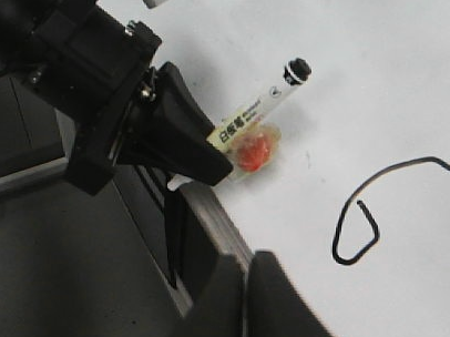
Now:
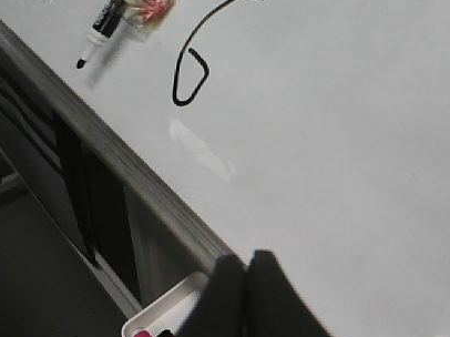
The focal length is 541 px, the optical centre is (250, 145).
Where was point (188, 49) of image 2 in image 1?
[357, 200]
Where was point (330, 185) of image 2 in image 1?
out of view
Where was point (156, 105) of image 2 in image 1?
[314, 253]
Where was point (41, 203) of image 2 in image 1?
[129, 213]
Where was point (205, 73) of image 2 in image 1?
[375, 236]
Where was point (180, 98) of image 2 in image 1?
[341, 254]
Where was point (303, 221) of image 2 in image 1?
out of view
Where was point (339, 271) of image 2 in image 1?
out of view
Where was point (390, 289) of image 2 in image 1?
out of view
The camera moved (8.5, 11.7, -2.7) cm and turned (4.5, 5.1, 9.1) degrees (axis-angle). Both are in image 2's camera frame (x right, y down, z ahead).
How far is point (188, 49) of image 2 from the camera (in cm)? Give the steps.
Same point in image 1: (357, 200)
Lens distortion: small
Corrected for the turn = (357, 200) rotated by (-4.5, -5.1, -9.1) degrees = (319, 228)
Parallax in y = 228 − 49 = 179 px
Pixels from centre = 228 − 145 = 83 px
Depth = (focal length × move down − pixels from centre × move ahead) ÷ parallax = (541 × 11.7 − 83 × (-2.7)) ÷ 179 = (6329.7 − (-224.1)) ÷ 179 = 6553.8 ÷ 179 = 36.6 cm
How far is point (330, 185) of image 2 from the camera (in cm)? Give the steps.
Same point in image 1: out of view, so can't triangulate
Depth ≈ 29.1 cm
